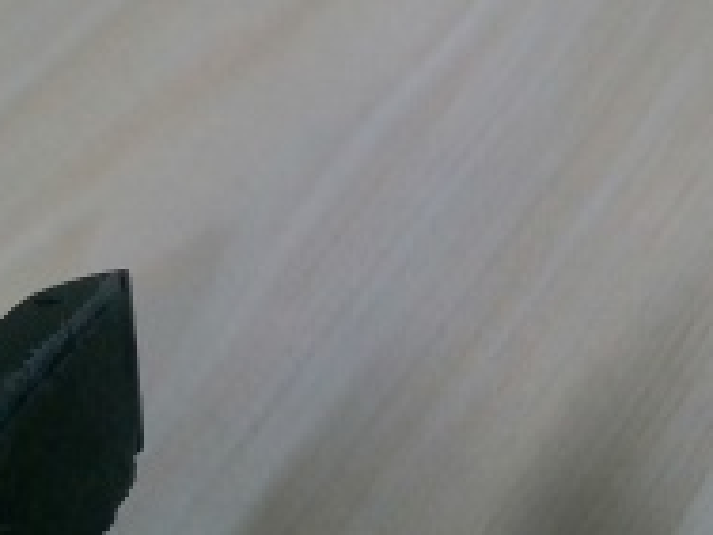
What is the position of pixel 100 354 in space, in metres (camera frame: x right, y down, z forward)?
(-0.027, 0.009, 0.087)

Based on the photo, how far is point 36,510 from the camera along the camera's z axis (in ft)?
0.243

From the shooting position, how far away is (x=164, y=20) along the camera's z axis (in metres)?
0.171

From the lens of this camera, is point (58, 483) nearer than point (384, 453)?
Yes

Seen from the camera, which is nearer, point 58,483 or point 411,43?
point 58,483

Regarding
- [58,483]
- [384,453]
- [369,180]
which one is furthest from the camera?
[369,180]

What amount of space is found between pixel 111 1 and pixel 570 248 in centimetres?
10.8

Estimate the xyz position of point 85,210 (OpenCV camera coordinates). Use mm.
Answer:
(-50, -10, 154)

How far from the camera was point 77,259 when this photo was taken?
5.89 inches

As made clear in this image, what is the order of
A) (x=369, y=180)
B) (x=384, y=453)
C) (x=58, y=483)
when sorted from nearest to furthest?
(x=58, y=483)
(x=384, y=453)
(x=369, y=180)

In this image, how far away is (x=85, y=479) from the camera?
0.083 meters

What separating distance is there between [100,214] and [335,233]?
4.4 centimetres

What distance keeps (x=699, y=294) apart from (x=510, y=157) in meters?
0.041

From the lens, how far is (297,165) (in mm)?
153

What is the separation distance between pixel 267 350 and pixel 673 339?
6.7 centimetres

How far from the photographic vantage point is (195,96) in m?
0.162

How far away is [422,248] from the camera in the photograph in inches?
5.67

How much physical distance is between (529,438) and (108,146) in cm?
9.5

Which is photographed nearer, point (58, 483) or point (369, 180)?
point (58, 483)

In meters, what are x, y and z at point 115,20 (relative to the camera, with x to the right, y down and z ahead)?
(-0.050, -0.051, 0.172)

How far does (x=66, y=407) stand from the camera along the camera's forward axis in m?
0.080

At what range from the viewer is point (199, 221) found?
0.150m
